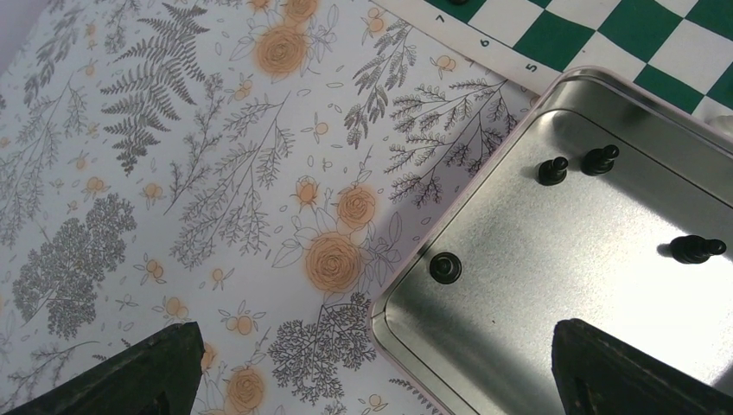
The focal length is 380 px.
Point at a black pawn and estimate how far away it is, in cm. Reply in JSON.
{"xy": [599, 159], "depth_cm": 21.4}
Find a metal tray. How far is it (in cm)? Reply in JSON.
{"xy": [558, 246], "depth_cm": 22.3}
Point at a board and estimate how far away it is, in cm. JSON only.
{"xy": [660, 41], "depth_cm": 23.2}
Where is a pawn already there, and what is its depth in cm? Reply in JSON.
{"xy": [693, 248], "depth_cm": 20.0}
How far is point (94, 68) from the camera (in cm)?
33.6
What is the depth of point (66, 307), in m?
0.298
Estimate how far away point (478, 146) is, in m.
0.248
